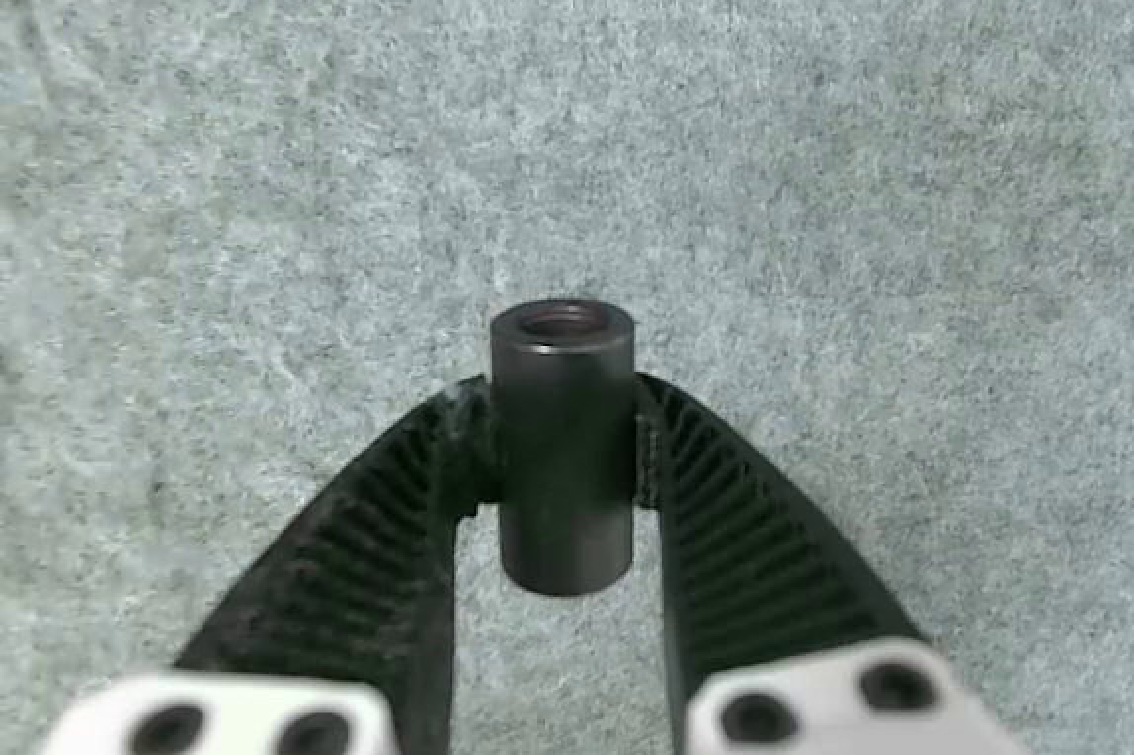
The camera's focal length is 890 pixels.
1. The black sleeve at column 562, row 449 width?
2.1 cm
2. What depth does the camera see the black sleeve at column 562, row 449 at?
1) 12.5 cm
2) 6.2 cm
1)
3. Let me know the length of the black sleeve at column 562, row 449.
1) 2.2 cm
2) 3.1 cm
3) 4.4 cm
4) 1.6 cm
3)
